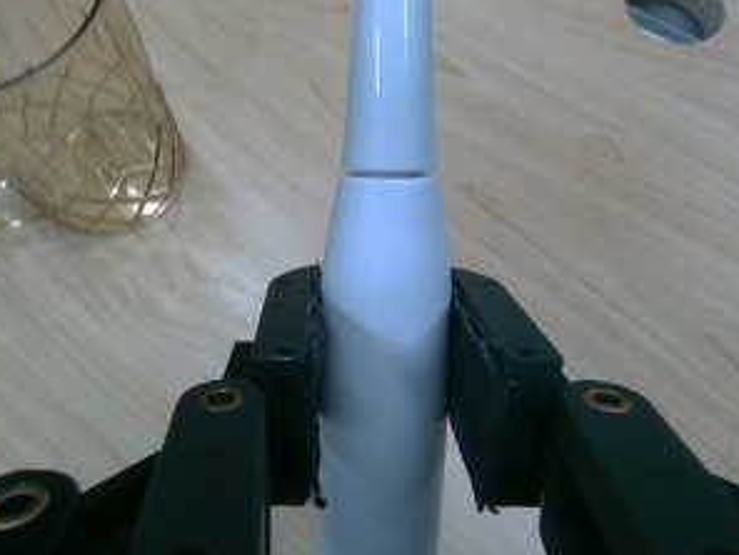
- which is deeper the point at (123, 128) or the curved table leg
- I can't tell, because I don't see any curved table leg.
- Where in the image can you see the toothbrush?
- (388, 288)
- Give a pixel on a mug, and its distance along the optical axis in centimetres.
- (23, 103), 15.0 cm
